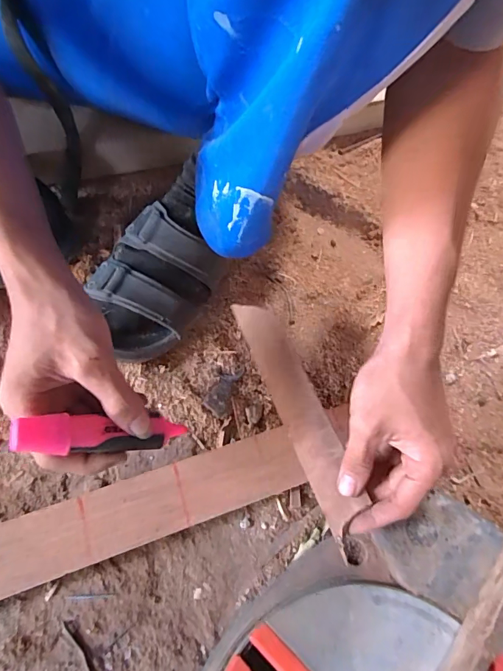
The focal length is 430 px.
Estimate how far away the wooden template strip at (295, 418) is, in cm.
37.3
